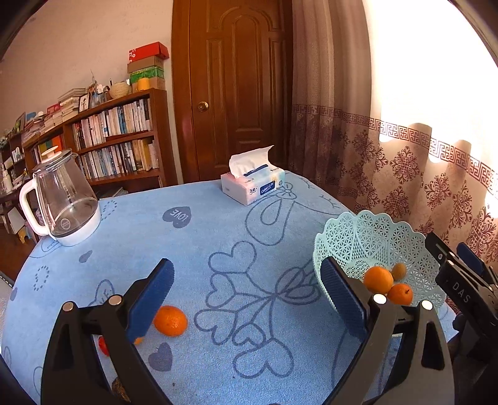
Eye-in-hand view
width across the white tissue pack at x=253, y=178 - 13.3cm
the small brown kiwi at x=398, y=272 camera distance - 20.4cm
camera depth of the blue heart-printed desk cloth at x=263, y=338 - 17.4cm
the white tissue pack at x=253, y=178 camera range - 40.8cm
